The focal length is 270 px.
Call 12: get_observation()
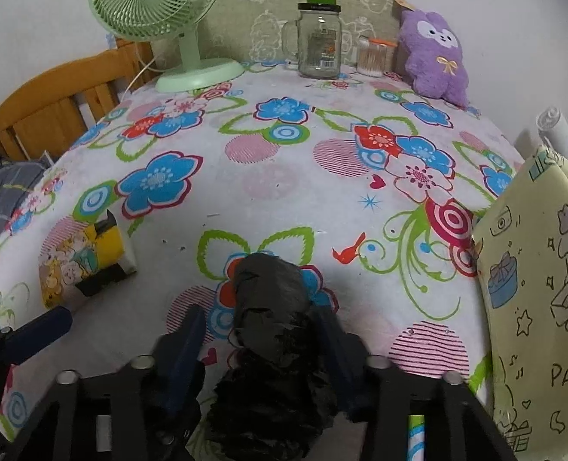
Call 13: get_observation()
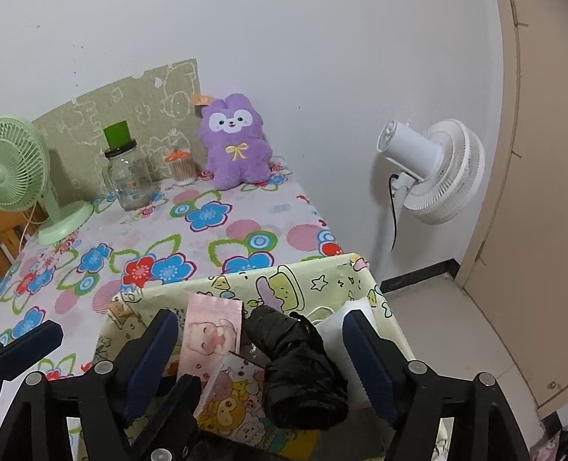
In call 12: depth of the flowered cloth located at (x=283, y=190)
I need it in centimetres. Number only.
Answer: 21
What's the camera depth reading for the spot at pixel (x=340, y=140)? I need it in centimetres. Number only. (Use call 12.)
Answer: 26
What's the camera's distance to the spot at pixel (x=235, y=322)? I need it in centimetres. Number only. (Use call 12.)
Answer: 10
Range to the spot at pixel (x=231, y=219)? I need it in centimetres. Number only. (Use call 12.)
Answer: 19
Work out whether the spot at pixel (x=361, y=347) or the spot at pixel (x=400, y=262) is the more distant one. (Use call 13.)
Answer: spot at pixel (x=400, y=262)
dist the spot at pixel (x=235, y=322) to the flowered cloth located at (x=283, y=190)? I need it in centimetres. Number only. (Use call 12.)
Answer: 12
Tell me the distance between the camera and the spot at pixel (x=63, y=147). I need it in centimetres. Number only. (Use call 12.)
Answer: 63
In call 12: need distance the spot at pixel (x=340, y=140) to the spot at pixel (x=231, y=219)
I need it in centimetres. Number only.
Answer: 15
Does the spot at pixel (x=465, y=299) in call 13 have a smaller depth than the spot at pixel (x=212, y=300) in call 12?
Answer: no
